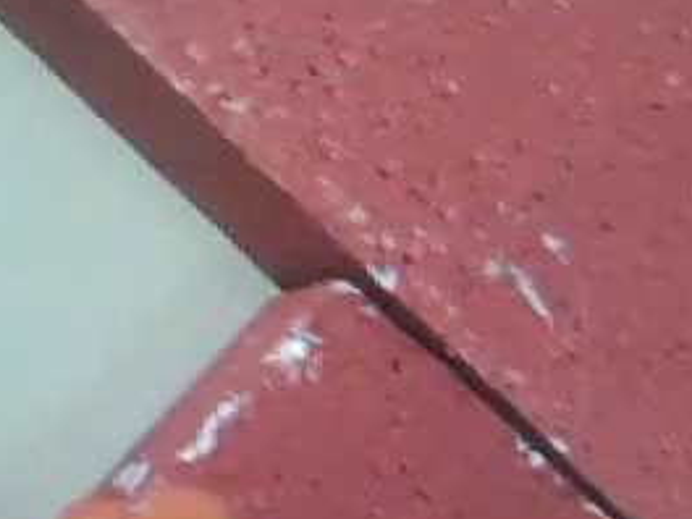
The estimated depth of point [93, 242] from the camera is 233 millimetres.
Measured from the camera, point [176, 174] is 229 millimetres away.
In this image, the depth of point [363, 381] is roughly 194 millimetres.
